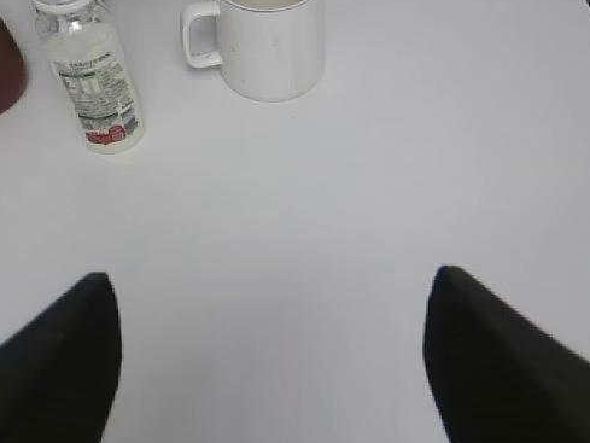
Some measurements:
1. the point at (475, 7) further than 280 mm from cam
Write 1 for yes and 0 for no.
1
2. the point at (397, 327) further than 800 mm from cam
Write 1 for yes and 0 for no.
0
3. the point at (586, 392) further than 100 mm from cam
Write 1 for yes and 0 for no.
0
4. the point at (384, 312) further than 900 mm from cam
Write 1 for yes and 0 for no.
0
5. the point at (304, 404) further than 800 mm from cam
Write 1 for yes and 0 for no.
0
